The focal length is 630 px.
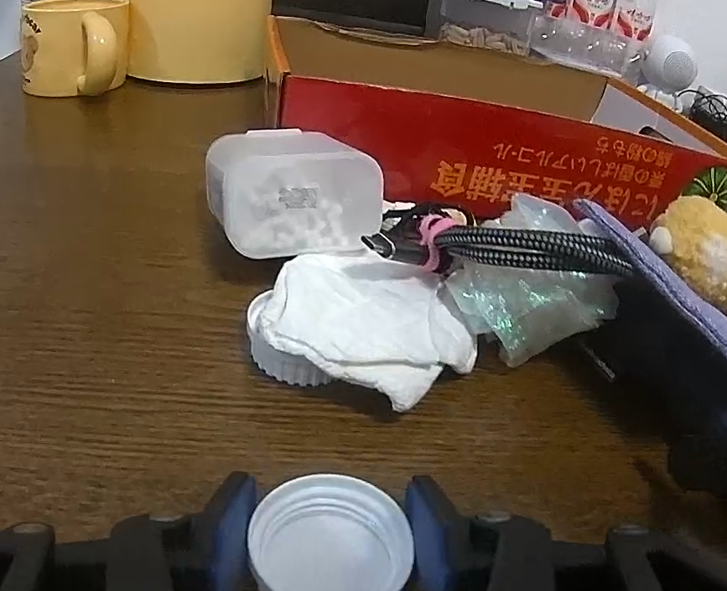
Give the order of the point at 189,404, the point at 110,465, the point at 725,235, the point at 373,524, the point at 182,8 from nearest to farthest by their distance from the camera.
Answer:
the point at 373,524
the point at 110,465
the point at 189,404
the point at 725,235
the point at 182,8

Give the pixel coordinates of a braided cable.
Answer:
[514, 255]

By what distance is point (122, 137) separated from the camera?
15.56 inches

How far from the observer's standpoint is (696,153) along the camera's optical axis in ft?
1.157

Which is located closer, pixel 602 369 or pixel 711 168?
pixel 602 369

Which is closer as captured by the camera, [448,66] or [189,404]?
[189,404]

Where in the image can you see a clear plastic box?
(292,196)

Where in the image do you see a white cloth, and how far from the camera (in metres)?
(363,330), 0.205 metres

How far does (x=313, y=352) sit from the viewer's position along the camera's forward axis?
0.633ft

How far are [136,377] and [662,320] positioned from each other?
0.195 metres

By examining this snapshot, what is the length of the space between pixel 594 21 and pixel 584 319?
25.23 inches

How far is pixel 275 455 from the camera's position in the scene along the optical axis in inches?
7.37

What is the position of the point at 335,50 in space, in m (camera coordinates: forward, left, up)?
(0.505, 0.022, 0.209)

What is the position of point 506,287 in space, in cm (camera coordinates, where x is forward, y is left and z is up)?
(22.7, -5.3, 0.3)

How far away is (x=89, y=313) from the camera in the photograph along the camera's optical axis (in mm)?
229

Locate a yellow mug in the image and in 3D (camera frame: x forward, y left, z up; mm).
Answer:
(74, 45), at (435, 228, 204)

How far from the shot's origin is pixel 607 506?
0.623 feet

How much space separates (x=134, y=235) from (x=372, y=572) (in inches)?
8.42

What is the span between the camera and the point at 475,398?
0.738ft

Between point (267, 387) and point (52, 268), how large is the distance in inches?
4.72

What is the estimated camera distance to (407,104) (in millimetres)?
311

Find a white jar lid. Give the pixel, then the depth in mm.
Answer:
[331, 561], 123 mm
